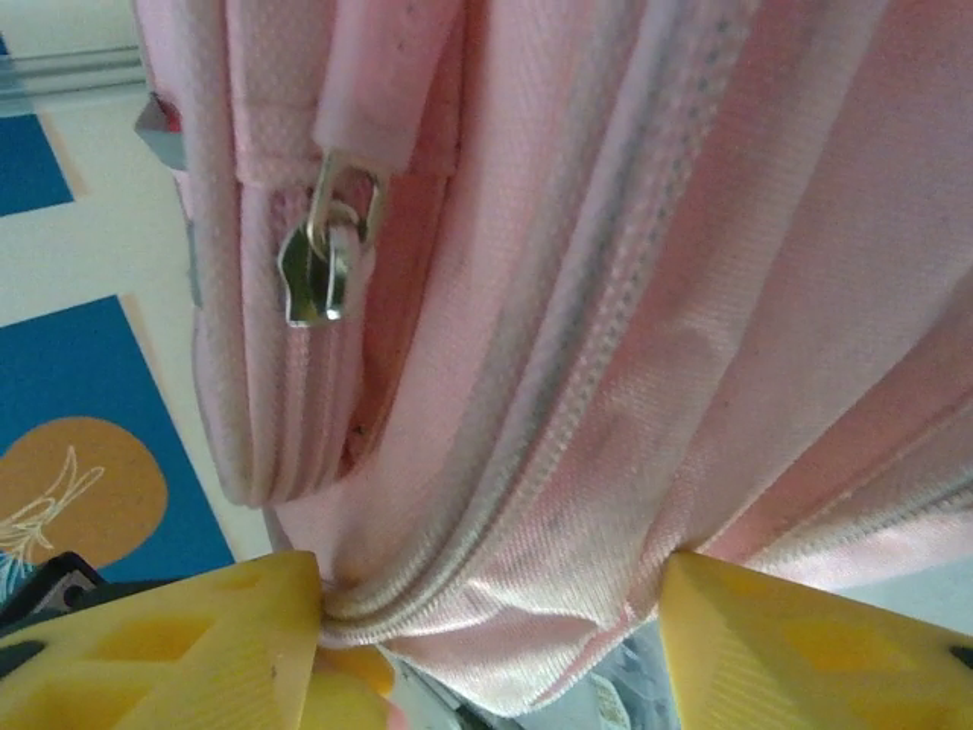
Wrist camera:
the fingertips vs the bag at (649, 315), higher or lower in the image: lower
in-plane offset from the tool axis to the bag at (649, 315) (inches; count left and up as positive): (-0.7, 1.8)
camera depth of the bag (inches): 2.8
